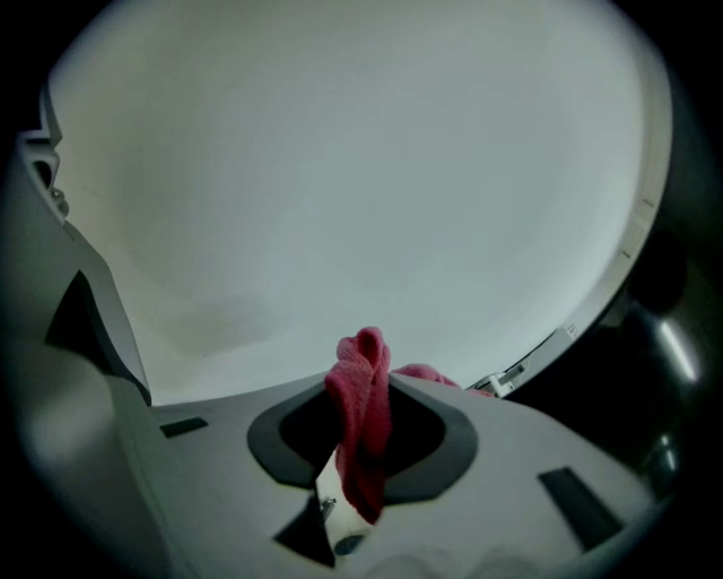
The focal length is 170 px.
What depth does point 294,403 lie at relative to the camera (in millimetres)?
65

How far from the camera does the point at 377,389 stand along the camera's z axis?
85mm
